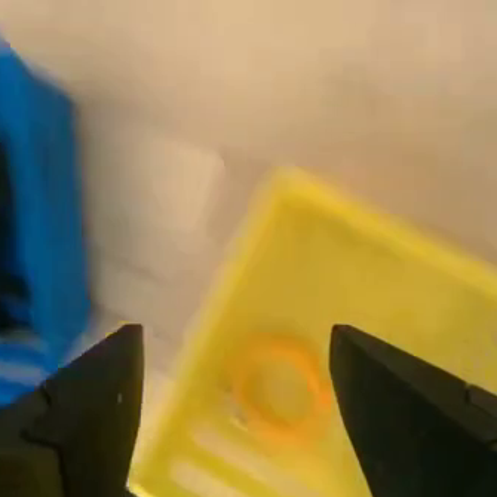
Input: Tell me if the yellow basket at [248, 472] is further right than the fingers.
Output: yes
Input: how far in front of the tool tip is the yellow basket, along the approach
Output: I'd say 0.106 m.
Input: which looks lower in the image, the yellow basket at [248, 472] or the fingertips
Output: In the image, the yellow basket at [248, 472] appears lower than the fingertips.
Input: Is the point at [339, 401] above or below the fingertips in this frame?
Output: The point at [339, 401] appears below the fingertips in the frame.
